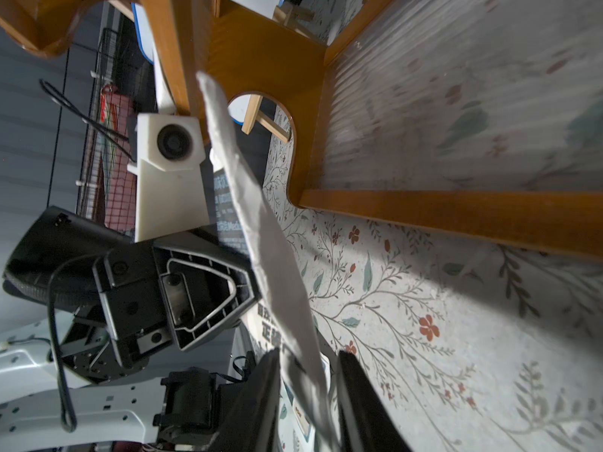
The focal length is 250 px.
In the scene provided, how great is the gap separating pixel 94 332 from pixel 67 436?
0.20m

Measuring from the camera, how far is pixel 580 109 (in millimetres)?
99

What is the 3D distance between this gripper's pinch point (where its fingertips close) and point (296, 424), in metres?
0.26

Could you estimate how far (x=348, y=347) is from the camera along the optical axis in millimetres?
224

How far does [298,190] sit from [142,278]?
0.689 feet

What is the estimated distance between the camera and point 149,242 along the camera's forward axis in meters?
0.15

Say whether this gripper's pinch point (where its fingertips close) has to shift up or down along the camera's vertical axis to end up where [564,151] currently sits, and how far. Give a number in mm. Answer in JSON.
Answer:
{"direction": "up", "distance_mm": 79}

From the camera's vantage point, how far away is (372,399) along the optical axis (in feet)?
0.23

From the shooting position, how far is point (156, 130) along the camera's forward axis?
0.490ft

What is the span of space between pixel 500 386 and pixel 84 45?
31.83 inches

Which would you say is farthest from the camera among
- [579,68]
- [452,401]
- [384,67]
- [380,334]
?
[384,67]

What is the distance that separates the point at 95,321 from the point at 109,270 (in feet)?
0.33

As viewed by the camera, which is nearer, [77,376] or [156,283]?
[156,283]

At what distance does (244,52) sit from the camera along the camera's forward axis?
0.936 feet

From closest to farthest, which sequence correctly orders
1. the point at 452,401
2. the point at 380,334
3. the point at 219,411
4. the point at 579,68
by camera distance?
the point at 579,68 < the point at 452,401 < the point at 380,334 < the point at 219,411

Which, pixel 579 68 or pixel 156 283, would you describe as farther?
pixel 156 283

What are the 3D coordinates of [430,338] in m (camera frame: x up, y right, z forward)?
(-0.063, 0.078, 0.149)

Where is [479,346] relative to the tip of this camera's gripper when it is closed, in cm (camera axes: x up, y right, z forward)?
(-0.7, 8.4, 2.7)

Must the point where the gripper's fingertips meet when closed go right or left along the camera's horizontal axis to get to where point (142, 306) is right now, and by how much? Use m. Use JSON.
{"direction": "left", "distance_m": 0.095}

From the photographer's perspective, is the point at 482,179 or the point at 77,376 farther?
the point at 77,376

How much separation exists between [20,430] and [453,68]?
0.53 m

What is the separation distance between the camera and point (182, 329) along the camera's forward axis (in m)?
0.14

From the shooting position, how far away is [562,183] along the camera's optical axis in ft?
0.33

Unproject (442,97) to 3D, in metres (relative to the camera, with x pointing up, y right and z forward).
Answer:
(0.081, 0.095, 0.165)

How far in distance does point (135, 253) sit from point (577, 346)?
8.00 inches

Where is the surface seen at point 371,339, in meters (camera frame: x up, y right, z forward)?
(-0.083, 0.055, 0.197)

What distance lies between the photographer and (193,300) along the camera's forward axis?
0.14m
